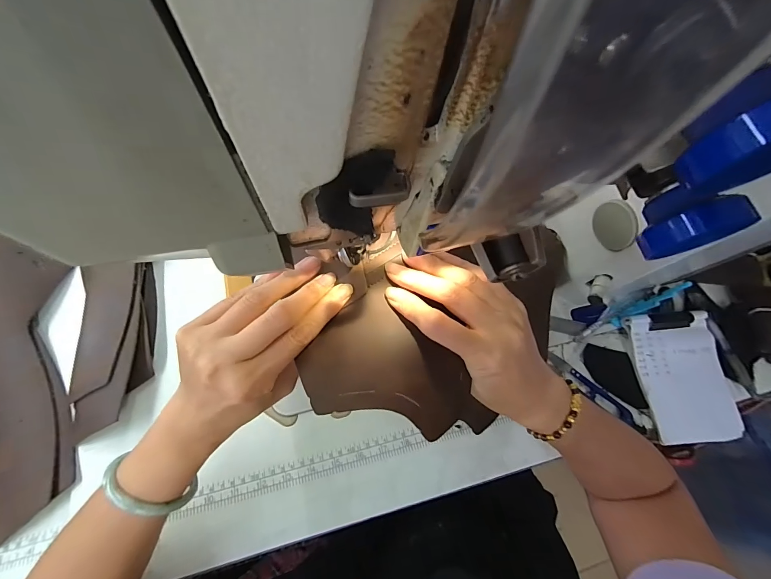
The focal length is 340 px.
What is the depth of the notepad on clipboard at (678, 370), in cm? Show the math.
Endpoints: (646, 314), (690, 444)
Actual span ~ 16.3 cm
Span in pixels = sqrt((690 - 646)**2 + (444 - 314)**2) = 137 px
Depth = focal length * actual span / span in pixels = 340 * 16.3 / 137 = 40.5 cm
